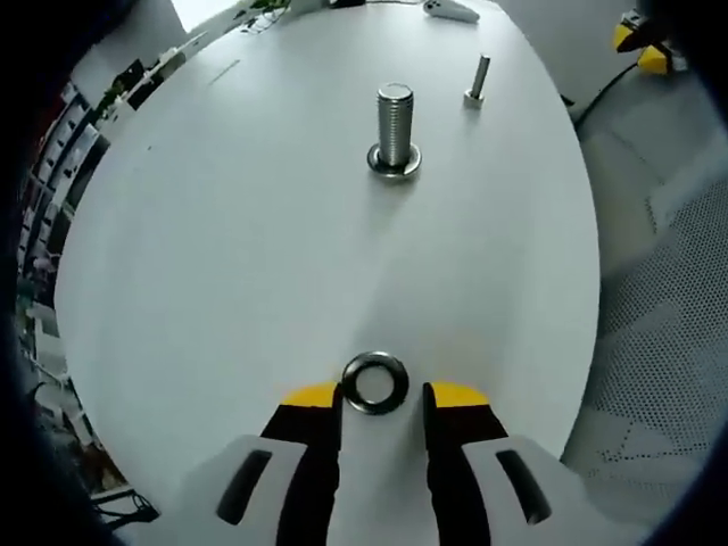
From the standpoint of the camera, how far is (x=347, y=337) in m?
0.138

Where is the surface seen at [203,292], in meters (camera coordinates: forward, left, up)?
(0.149, 0.135, -0.012)

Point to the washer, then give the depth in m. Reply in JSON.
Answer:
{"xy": [375, 382], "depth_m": 0.129}

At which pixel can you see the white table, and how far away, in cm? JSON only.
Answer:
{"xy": [228, 250], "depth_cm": 15.5}

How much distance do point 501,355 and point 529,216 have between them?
0.340ft

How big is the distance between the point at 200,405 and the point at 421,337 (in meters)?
0.175

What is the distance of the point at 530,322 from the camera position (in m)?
0.135

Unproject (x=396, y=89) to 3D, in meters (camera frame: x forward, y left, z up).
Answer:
(0.096, -0.009, 0.097)

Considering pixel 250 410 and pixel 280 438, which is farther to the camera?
pixel 250 410

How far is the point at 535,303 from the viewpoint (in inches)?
5.43

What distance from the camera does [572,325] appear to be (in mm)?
132

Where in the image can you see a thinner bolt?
[477, 80]

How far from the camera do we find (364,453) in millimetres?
121

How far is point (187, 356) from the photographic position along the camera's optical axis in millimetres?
137

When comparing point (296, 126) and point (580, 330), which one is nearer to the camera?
point (580, 330)

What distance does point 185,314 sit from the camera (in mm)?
145

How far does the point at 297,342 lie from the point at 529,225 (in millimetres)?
180

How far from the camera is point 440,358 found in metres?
0.133

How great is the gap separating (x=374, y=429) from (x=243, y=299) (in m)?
0.120

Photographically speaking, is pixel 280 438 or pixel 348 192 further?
pixel 348 192

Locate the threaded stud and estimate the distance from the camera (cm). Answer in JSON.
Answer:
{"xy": [394, 127], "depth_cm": 11.3}
